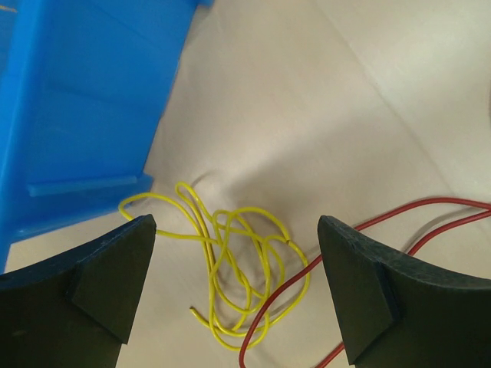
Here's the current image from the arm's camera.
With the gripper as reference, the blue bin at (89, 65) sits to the left.
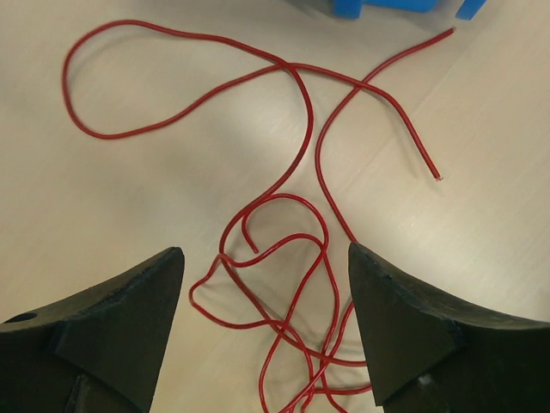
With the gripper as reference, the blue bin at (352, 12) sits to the right.
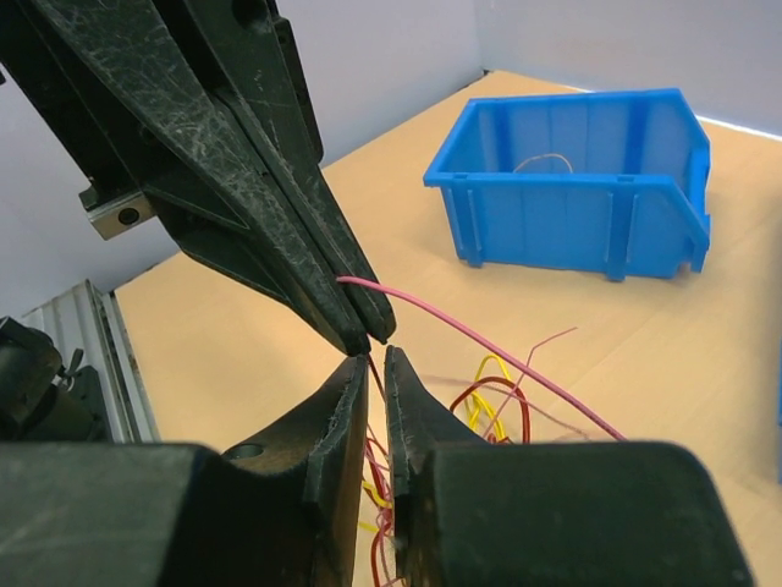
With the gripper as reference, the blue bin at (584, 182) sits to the right.
